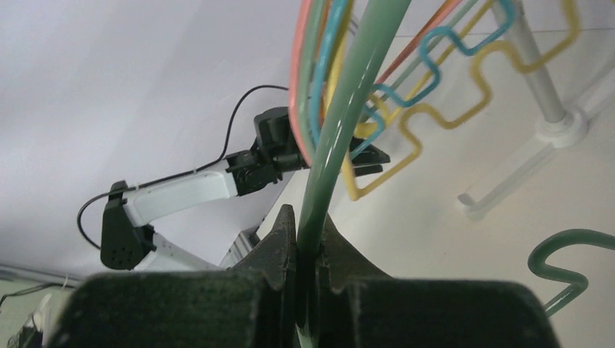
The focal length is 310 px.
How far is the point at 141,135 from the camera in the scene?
789 millimetres

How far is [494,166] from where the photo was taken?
52.0cm

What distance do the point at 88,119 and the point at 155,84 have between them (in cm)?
17.2

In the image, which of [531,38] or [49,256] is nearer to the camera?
[531,38]

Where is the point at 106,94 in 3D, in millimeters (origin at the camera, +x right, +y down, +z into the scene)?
(-476, -187, 726)

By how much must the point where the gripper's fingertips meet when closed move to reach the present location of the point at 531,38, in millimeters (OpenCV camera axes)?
(238, -162, 182)

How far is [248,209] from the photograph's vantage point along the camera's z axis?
101.2 centimetres

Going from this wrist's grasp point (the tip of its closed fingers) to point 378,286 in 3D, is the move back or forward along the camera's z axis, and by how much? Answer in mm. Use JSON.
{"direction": "back", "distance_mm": 116}

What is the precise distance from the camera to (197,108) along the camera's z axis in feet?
2.73

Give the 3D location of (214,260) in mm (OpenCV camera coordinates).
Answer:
(-312, 282, 1016)

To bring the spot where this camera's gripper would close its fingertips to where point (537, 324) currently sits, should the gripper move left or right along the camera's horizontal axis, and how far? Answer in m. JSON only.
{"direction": "right", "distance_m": 0.024}

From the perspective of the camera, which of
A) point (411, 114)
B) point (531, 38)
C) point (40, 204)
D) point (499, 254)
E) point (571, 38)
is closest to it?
point (531, 38)

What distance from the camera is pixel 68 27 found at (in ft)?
2.15

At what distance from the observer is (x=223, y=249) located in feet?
3.34

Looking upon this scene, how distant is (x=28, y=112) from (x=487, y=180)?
0.92 metres

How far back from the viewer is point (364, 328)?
0.03m

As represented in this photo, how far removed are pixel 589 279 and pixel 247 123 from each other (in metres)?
0.80

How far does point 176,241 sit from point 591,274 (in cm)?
93.1

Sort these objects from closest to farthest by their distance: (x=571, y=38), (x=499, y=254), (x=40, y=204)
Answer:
(x=499, y=254) → (x=571, y=38) → (x=40, y=204)

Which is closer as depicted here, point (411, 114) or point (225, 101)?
point (411, 114)

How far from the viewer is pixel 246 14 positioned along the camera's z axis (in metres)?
0.81

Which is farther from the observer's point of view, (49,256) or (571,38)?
(49,256)

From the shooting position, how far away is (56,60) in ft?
2.18

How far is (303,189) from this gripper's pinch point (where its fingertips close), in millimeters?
734

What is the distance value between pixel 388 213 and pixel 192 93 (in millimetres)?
576

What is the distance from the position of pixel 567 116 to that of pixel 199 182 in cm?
56.6

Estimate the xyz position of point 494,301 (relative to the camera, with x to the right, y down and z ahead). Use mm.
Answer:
(19, 13, 32)
